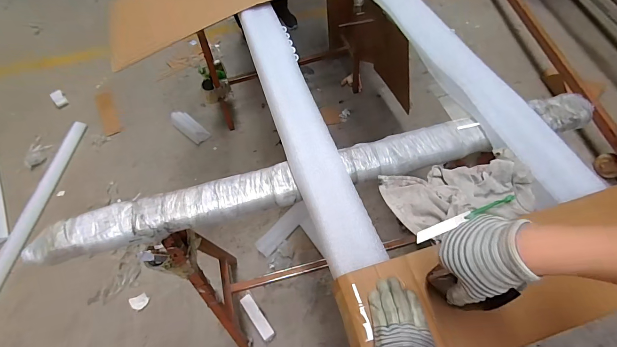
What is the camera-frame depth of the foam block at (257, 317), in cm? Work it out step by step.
Opposite edges: (243, 295), (272, 340)
Real size parallel to the image plane ~ 21.3 cm
Apparent size = sqrt((272 - 243)**2 + (340 - 295)**2) = 54 px
Focal length ~ 320 px
Distance = focal length * real size / apparent size = 320 * 21.3 / 54 = 126.2 cm
